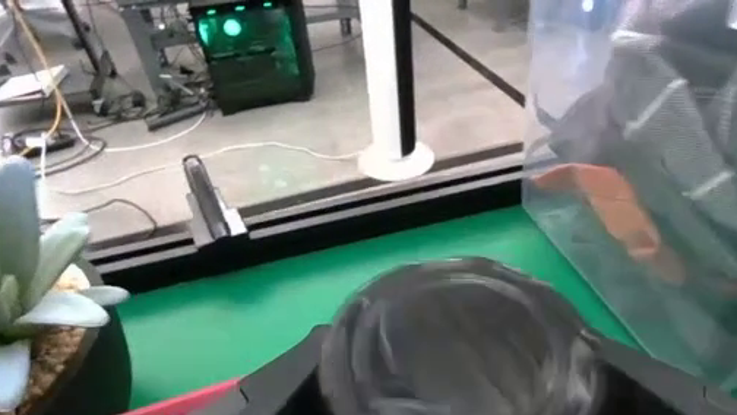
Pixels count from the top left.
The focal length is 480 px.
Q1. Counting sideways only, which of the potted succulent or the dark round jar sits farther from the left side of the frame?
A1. the dark round jar

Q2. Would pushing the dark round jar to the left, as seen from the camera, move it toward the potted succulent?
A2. yes

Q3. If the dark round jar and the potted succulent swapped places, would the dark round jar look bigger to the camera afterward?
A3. no

